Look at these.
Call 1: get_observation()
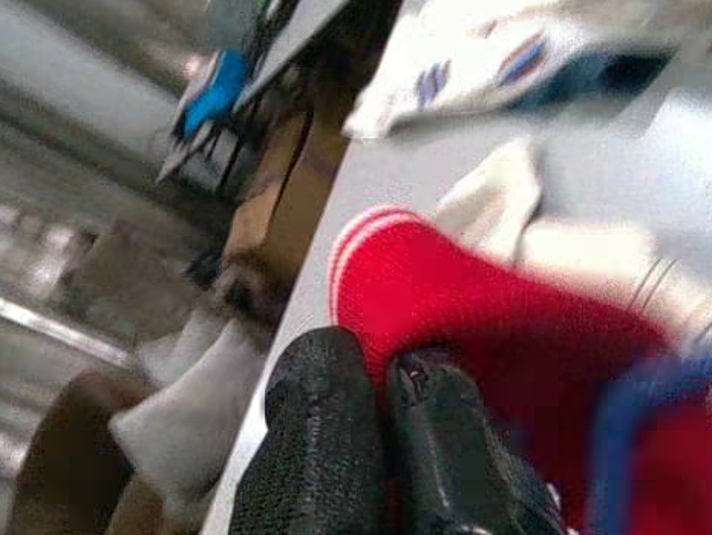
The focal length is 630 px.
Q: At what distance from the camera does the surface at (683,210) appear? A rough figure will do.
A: Roughly 354 mm.
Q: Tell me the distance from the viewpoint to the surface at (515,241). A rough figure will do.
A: Roughly 407 mm.
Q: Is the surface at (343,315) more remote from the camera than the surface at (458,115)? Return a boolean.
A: False
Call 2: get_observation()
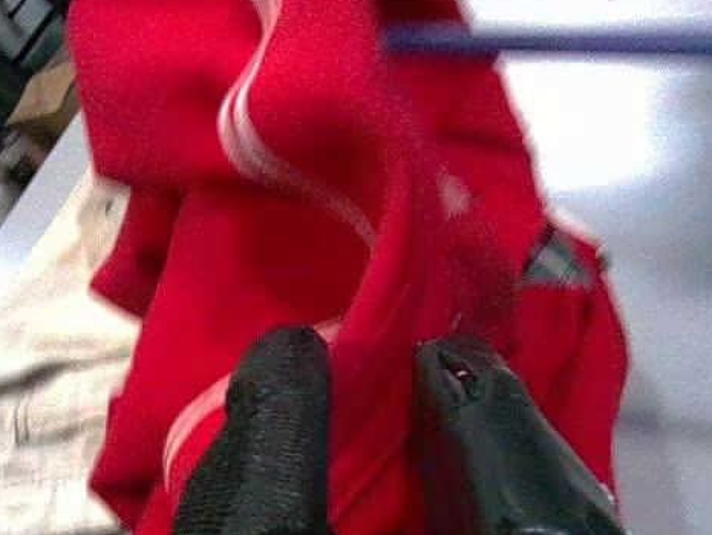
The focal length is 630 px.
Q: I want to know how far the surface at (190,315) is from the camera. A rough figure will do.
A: Roughly 157 mm.
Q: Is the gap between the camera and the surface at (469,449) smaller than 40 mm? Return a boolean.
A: False
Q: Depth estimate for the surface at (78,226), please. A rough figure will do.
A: Roughly 391 mm.
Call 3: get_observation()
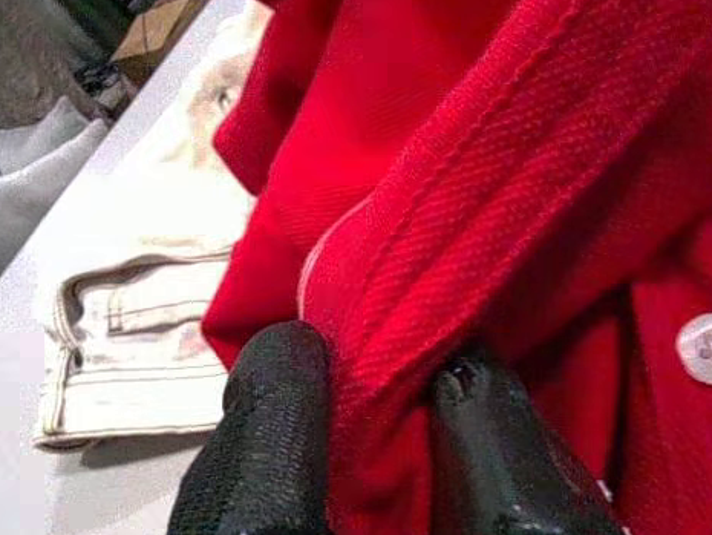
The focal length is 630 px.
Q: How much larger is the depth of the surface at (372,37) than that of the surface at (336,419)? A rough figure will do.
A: Roughly 46 mm.
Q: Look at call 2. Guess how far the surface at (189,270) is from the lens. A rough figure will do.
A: Roughly 159 mm.
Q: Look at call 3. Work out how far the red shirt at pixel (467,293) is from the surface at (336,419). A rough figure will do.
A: Roughly 24 mm.
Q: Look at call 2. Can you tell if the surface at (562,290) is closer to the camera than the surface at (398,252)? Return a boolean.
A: False
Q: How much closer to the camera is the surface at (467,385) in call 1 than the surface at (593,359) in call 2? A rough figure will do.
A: 97 mm.
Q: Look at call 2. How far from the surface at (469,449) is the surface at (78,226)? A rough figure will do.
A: Roughly 379 mm.
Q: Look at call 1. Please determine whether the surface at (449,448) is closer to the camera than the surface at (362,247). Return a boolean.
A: True
